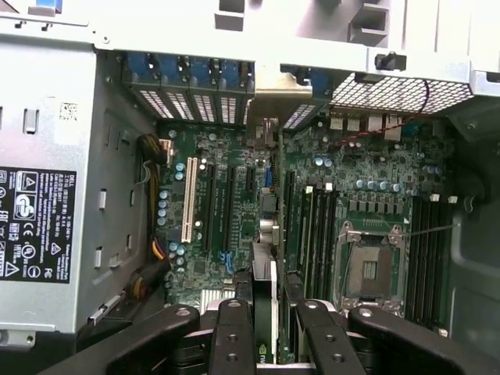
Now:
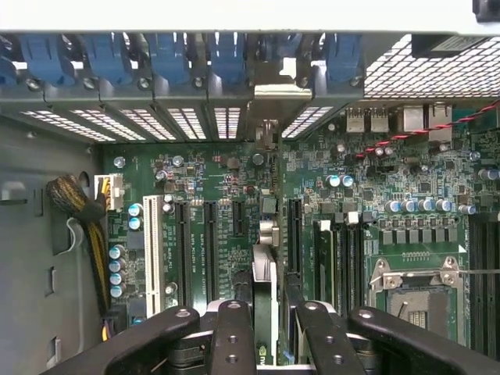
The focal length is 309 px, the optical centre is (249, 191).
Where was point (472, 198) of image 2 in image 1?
[416, 185]
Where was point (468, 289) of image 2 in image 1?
[408, 250]
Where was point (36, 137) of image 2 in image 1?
[137, 107]
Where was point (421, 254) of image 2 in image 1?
[376, 221]
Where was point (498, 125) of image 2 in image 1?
[433, 134]
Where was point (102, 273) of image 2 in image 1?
[153, 207]
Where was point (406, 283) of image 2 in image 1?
[364, 239]
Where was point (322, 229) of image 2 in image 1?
[307, 192]
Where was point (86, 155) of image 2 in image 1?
[153, 126]
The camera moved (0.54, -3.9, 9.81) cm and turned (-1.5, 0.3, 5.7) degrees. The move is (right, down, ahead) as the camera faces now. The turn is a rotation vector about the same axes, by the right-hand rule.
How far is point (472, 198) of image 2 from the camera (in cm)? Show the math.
Match in image 1: (416, 185)
Lens distortion: small
Without the rotation = (416, 185) rotated by (1.5, -0.3, -5.7) degrees = (412, 160)
Shift in x = 412 − 472 = -60 px
Pixels from centre = 412 − 249 = 163 px
Depth = (focal length × move right − pixels from centre × move ahead) ÷ shift = (309 × 0.54 − 163 × 9.81) ÷ (-60) = (166.86 − 1599.03) ÷ (-60) = -1432.17 ÷ (-60) = 23.9 cm
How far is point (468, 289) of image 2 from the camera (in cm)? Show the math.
Match in image 1: (408, 250)
Lens distortion: small
Without the rotation = (408, 250) rotated by (1.5, -0.3, -5.7) degrees = (410, 226)
Shift in y = 226 − 289 = -63 px
Pixels from centre = 226 − 191 = 35 px
Depth = (focal length × move down − pixels from centre × move ahead) ÷ shift = (309 × (-3.9) − 35 × 9.81) ÷ (-63) = (-1205.1 − 343.35) ÷ (-63) = -1548.45 ÷ (-63) = 24.6 cm
